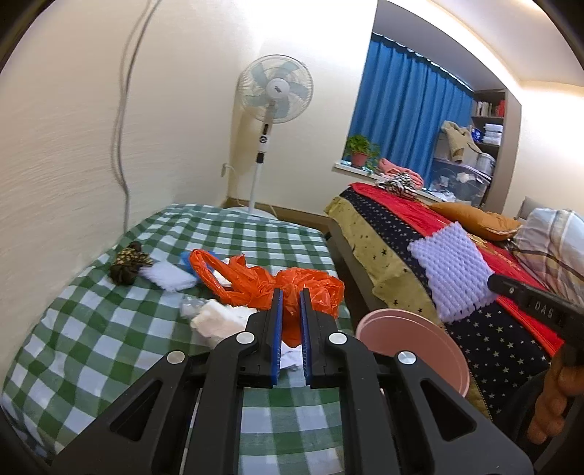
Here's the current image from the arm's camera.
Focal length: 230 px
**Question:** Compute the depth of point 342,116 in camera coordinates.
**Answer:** Point 342,116 sits about 1.456 m away.

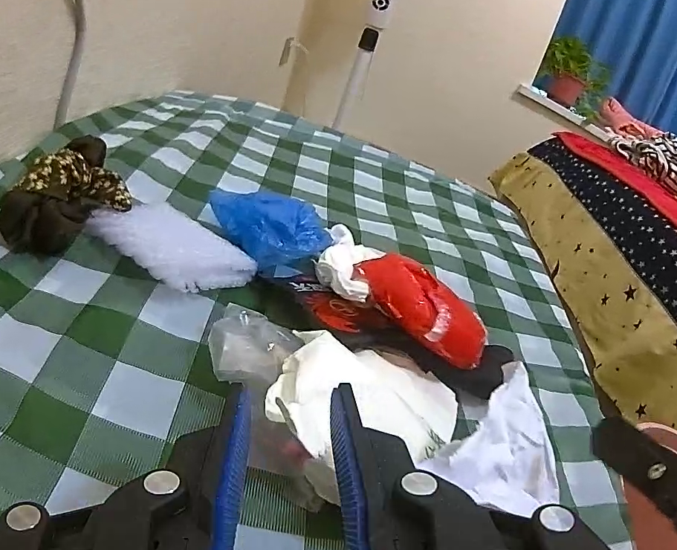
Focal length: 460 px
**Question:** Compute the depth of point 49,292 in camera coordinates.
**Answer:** Point 49,292 sits about 0.196 m away.

